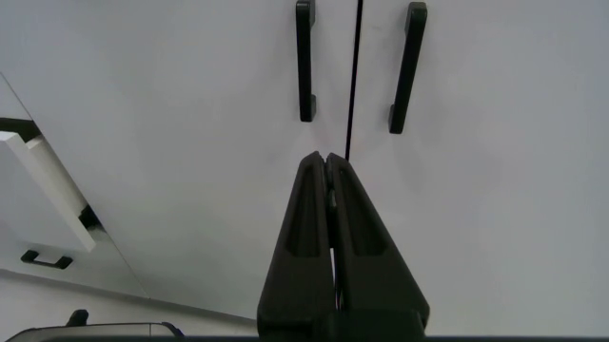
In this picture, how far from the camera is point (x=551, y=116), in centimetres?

22.8 cm

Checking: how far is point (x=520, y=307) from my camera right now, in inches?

15.6 in

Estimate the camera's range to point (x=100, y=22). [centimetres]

25.2 cm

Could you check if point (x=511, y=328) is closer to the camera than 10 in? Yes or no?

no

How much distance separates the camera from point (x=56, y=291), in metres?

0.761 m

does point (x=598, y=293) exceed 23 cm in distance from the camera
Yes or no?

yes

